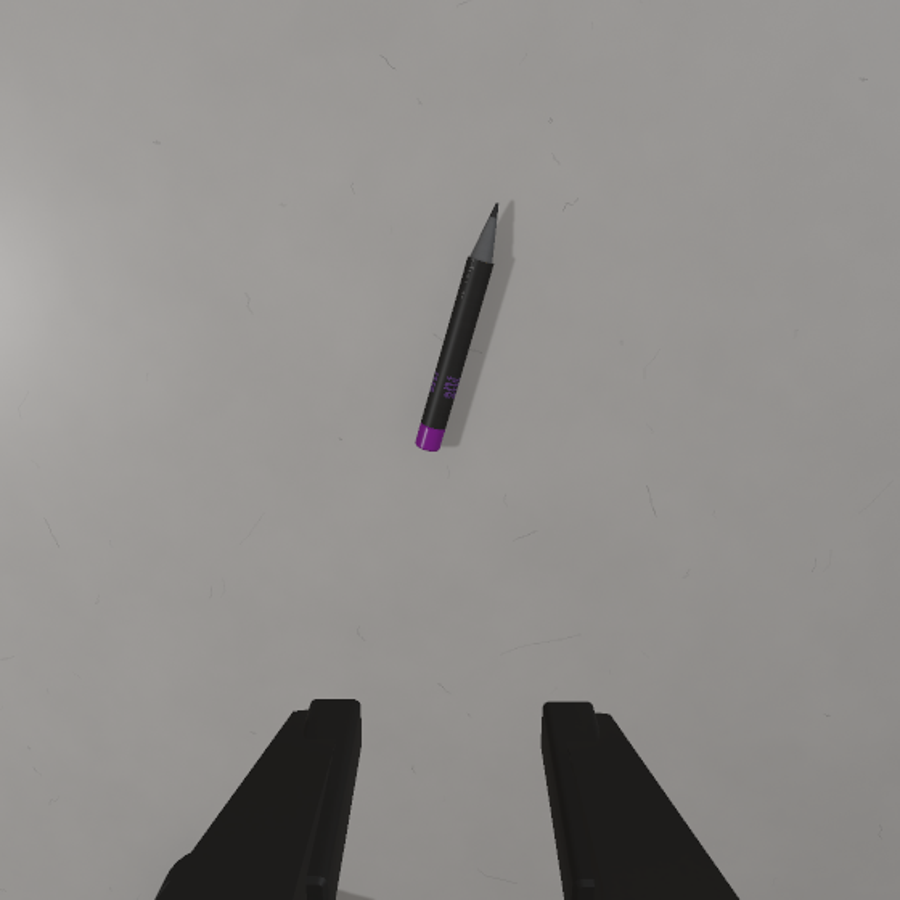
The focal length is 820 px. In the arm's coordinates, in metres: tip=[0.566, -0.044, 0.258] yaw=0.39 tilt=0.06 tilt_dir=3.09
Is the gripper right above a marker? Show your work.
Marker: at (458, 338)
Where the gripper would land: (488, 349)
Offset right in the image: about -0.014 m
Offset up in the image: about 0.007 m
Image right, in the arm's axes = (cos(yaw), sin(yaw)) = (cos(0.39), sin(0.39)) = (0.925, 0.380)
Image up, in the arm's axes = (-sin(yaw), cos(yaw)) = (-0.380, 0.925)
Move = offset right * image right + offset up * image up = -0.014 * (0.925, 0.380) + 0.007 * (-0.380, 0.925) = (-0.016, 0.001) m
Target = tip + move = (0.566, -0.044) + (-0.016, 0.001) = (0.550, -0.043) m
Length of the move = sqrt((-0.016)^2 + 0.001^2) = 0.016 m
Lined up (within 0.02 m)? 0.016 < 0.02, so yes
